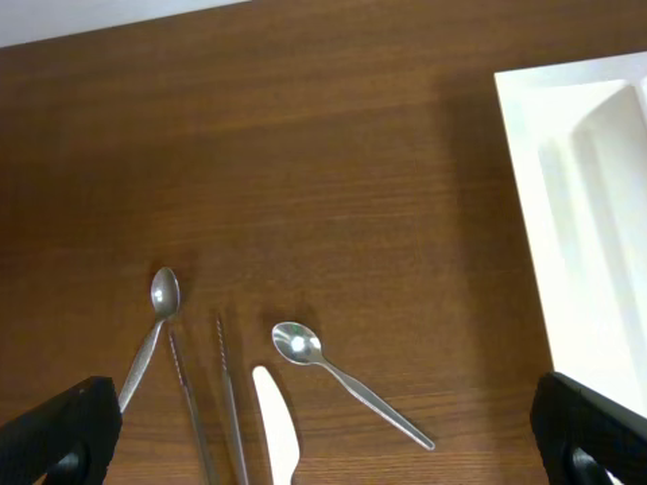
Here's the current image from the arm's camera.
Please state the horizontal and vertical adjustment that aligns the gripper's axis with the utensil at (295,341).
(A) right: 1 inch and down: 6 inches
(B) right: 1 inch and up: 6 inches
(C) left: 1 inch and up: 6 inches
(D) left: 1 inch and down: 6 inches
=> (D) left: 1 inch and down: 6 inches
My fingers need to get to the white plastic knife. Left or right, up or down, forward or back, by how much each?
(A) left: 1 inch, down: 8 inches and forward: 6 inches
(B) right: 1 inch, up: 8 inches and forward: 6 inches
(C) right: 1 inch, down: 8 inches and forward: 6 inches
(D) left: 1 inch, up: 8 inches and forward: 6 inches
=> (A) left: 1 inch, down: 8 inches and forward: 6 inches
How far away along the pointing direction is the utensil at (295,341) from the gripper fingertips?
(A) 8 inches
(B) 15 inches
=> (A) 8 inches
